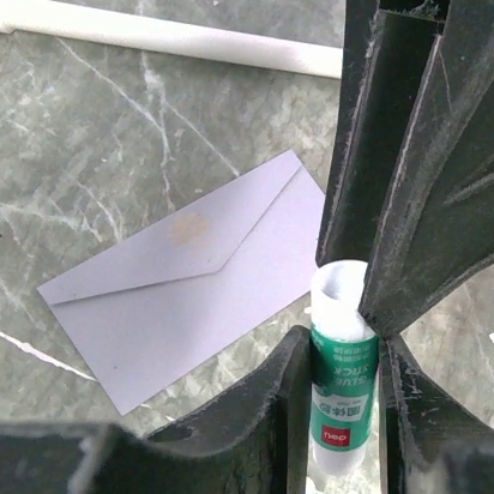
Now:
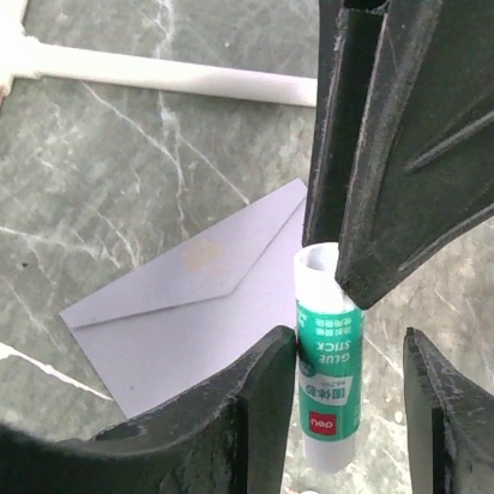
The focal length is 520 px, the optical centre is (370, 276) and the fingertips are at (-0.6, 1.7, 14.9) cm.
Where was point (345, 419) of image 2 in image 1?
[358, 432]
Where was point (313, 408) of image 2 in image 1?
[327, 423]
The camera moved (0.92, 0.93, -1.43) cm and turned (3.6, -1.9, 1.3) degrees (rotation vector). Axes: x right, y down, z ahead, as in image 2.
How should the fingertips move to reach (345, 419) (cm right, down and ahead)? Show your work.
Same point in image 1: (358, 432)
Lens distortion: small
With the camera's turn undone = (358, 432) rotated by (-3.6, 1.9, -1.3) degrees = (379, 468)
Shift in y = 468 - 419 = 49 px
Pixels from centre = 468 - 276 = 192 px
Depth = (focal length * move down - pixels from centre * move ahead) / shift = (520 * 0.93 - 192 * (-1.43)) / 49 = (483.6 - (-274.56)) / 49 = 758.16 / 49 = 15.5 cm
Right of the camera = (x - centre x) * depth / focal length = (345 - 370) * 15.5 / 520 = -0.7 cm
Down from the camera = (y - centre y) * depth / focal length = (419 - 276) * 15.5 / 520 = 4.3 cm
From the fingertips = (right, down, depth) - fingertips = (-0.7, 4.3, 15.5) - (-0.6, 1.7, 14.9) = (-0.1, 2.6, 0.6) cm
Between the fingers? no
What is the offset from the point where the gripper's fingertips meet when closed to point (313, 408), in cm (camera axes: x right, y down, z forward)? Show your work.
Same point in image 1: (327, 423)
Lens distortion: small
With the camera's turn undone = (327, 423) rotated by (-3.6, 1.9, -1.3) degrees = (347, 459)
Shift in y = 459 - 408 = 51 px
Pixels from centre = 459 - 276 = 183 px
Depth = (focal length * move down - pixels from centre * move ahead) / shift = (520 * 0.93 - 183 * (-1.43)) / 51 = (483.6 - (-261.69)) / 51 = 745.29 / 51 = 14.6 cm
Right of the camera = (x - centre x) * depth / focal length = (313 - 370) * 14.6 / 520 = -1.6 cm
Down from the camera = (y - centre y) * depth / focal length = (408 - 276) * 14.6 / 520 = 3.7 cm
From the fingertips = (right, down, depth) - fingertips = (-1.6, 3.7, 14.6) - (-0.6, 1.7, 14.9) = (-1.0, 2.0, -0.3) cm
Between the fingers? yes
